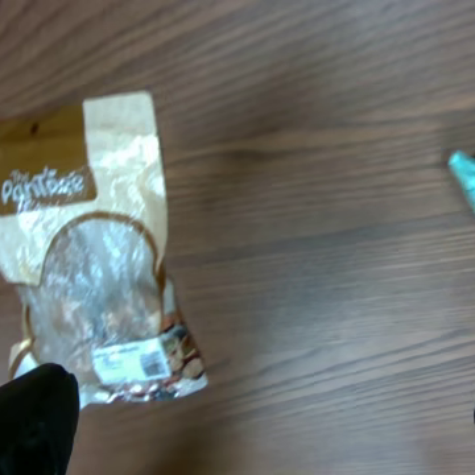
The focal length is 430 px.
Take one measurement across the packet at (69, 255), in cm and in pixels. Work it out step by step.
Physical span ≈ 21.2 cm
Edge pixels: (42, 114), (98, 402)
Apparent span = √((98 - 42)² + (402 - 114)²) = 293 px
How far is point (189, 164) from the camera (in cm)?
28.8
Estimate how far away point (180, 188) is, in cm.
29.4
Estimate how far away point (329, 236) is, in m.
0.296
